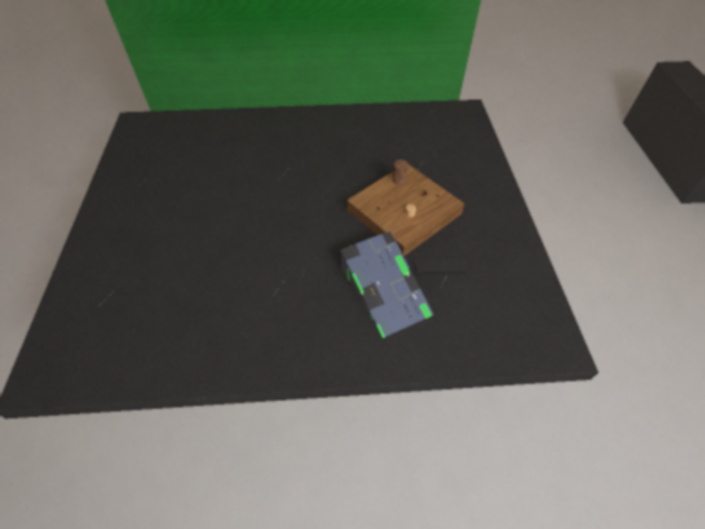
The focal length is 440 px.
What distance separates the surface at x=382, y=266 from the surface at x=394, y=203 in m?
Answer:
0.142 meters.
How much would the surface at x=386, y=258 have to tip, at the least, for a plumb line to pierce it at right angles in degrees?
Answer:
19°.
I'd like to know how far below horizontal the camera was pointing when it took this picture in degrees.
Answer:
53°.
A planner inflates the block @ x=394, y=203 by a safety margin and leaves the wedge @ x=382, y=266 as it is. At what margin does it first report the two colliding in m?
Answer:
0.008 meters.
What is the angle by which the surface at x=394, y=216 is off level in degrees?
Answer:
0°.
